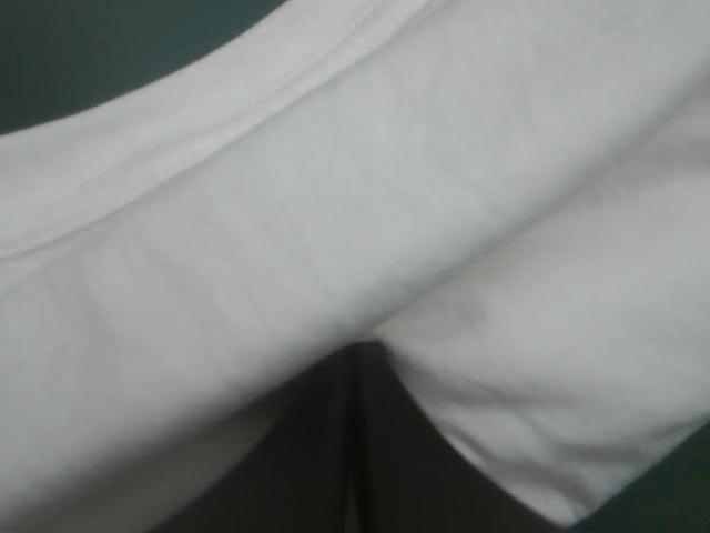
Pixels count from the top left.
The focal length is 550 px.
1. Let me know the depth of the T-shirt @ [334, 223].
104 mm
2. Need depth of the surface at [445, 122] from the camera.
105 mm
3. farther from camera: the surface at [453, 406] or the surface at [402, 502]?
the surface at [453, 406]
4. Depth reading at the surface at [121, 189]?
116 mm
5. How far from the camera would you say the surface at [56, 107] is?
122 mm
6. Can you tell if the surface at [368, 317] is more than 300 mm away from the camera? Answer yes or no.
no
7. Guess how far the surface at [336, 254] is from the lens.
103 mm
